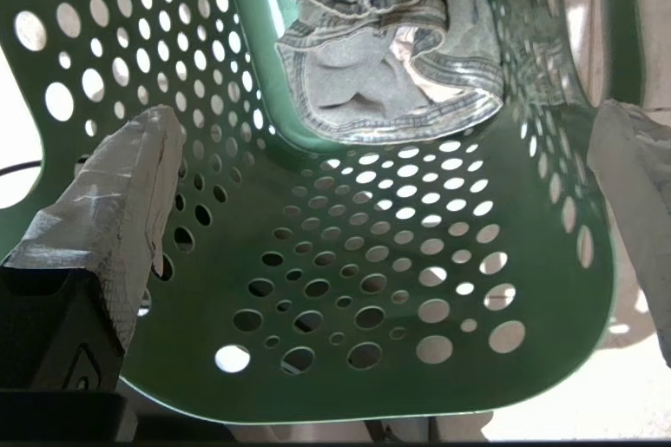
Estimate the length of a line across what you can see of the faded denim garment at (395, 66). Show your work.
Physical size: about 11.9 cm
Edges: (380, 16), (417, 140)
Size in the image = sqrt((417 - 380)^2 + (140 - 16)^2) = 129 px
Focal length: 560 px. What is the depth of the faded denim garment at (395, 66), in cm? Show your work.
Depth = focal length * physical size / size in the image = 560 * 11.9 / 129 = 51.7 cm
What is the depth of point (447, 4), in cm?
47.4
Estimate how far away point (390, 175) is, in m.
0.48
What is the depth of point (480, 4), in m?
0.47
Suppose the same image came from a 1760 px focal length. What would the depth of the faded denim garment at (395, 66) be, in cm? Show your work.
Depth = focal length * physical size / size in the image = 1760 * 11.9 / 129 = 162.4 cm
